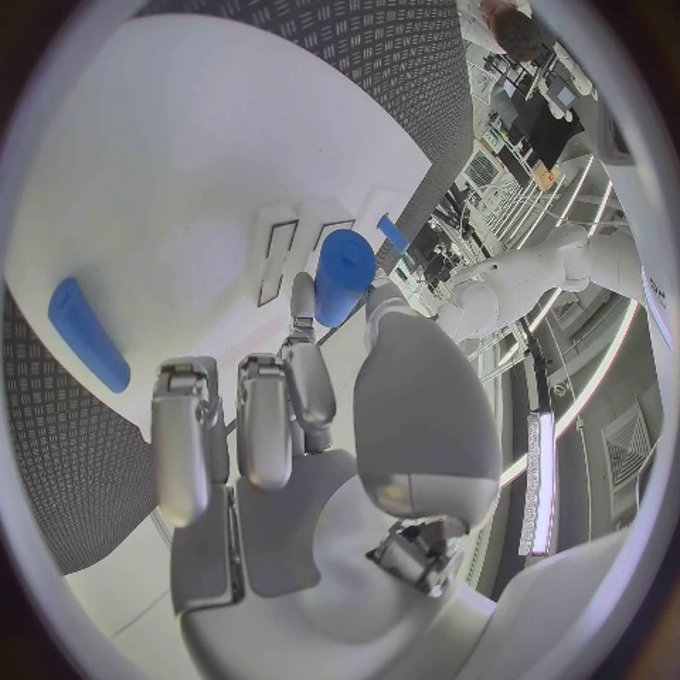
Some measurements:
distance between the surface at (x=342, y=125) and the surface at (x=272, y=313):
14 cm
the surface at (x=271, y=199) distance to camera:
9 cm
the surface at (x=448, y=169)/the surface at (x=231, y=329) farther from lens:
The surface at (x=448, y=169)
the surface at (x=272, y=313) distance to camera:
18 cm
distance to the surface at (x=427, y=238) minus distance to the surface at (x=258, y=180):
148 cm
